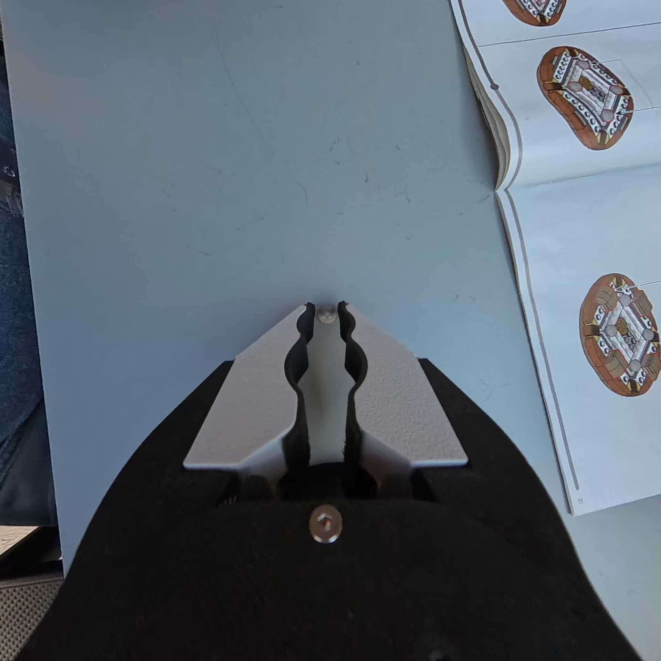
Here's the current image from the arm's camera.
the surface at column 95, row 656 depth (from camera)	3.7cm
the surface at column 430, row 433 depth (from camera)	7.1cm
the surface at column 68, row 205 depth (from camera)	15.4cm
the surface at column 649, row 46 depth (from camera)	17.5cm
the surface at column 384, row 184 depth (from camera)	16.6cm
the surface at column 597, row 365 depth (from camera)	16.7cm
